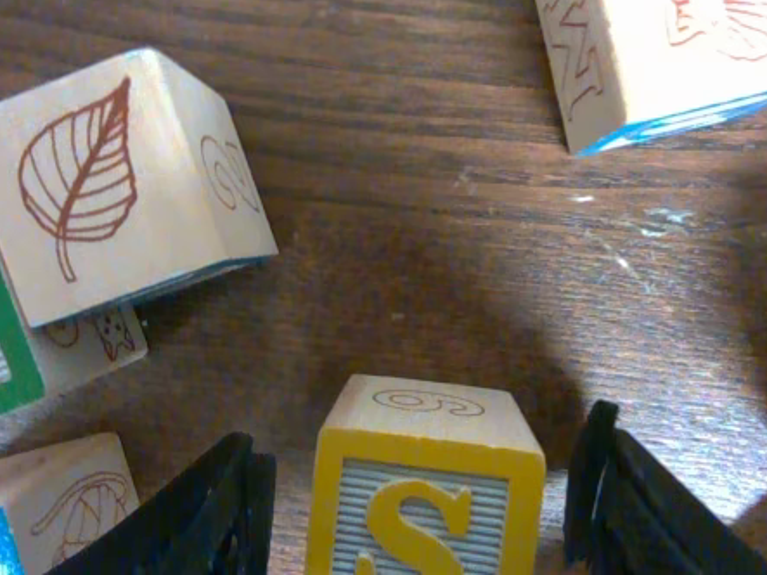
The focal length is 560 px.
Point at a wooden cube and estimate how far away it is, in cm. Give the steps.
Location: (431, 459)
Edges: (316, 472), (540, 493)
Span in the image = √((540 − 316)² + (493 − 472)²) = 225 px
True span ≈ 3.0 cm
Depth = focal length × true span / span in the image = 560 × 3.0 / 225 = 7.5 cm
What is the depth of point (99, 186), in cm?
7.8
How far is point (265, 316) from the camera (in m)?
0.11
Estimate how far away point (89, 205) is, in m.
0.08
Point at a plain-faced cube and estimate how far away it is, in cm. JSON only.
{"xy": [693, 35], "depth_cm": 7.2}
